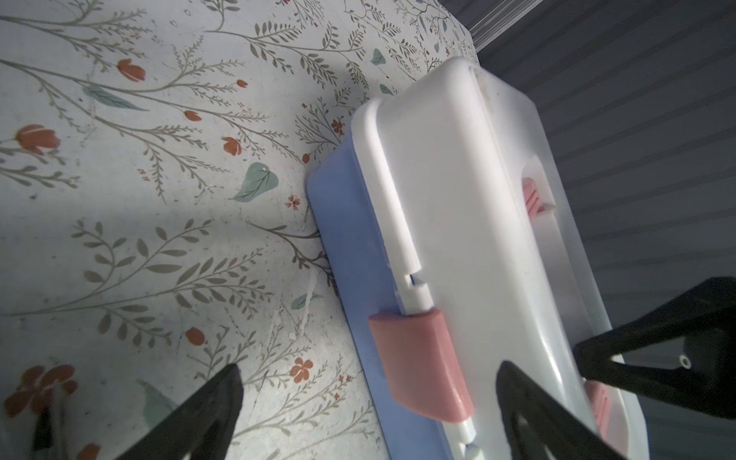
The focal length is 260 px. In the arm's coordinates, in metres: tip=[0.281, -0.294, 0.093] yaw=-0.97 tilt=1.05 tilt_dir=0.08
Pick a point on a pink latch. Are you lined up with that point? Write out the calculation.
Pink latch: at (427, 387)
Going straight down, the gripper lands at: (274, 367)
Offset right in the picture ≈ 0.050 m
Offset up in the picture ≈ -0.007 m
Picture right, in the arm's axes = (cos(yaw), sin(yaw)) = (cos(-0.97), sin(-0.97)) = (0.565, -0.825)
Picture up, in the arm's axes = (-sin(yaw), cos(yaw)) = (0.825, 0.565)
Move = offset right · picture right + offset up · picture up = 0.050 · (0.565, -0.825) + (-0.007) · (0.825, 0.565) = (0.022, -0.045) m
Goal = tip + move = (0.281, -0.294) + (0.022, -0.045) = (0.303, -0.339) m
Distance to move = √(0.022² + (-0.045)²) = 0.050 m
Lined up (within 0.02 m)? 0.050 ≥ 0.02, so no
